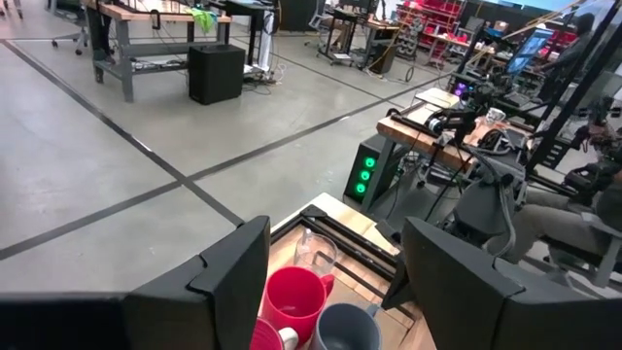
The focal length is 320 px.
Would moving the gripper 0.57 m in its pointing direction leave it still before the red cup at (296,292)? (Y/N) N.
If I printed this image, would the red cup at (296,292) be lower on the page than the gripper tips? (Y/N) Y.
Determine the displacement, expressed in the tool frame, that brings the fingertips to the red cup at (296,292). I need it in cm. The gripper should go 3.6 cm left, 27.5 cm down and 29.9 cm forward.
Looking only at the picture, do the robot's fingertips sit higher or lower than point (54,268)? The robot's fingertips are higher in the picture.
